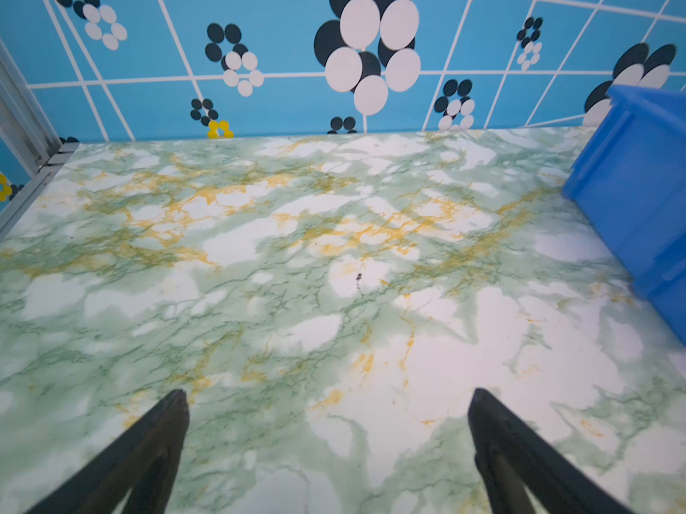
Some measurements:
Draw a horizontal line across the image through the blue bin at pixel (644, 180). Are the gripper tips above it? no
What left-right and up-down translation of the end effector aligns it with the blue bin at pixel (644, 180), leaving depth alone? right: 31.1 centimeters / up: 1.4 centimeters
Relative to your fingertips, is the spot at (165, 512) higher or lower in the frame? lower
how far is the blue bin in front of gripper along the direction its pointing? 20.7 centimeters
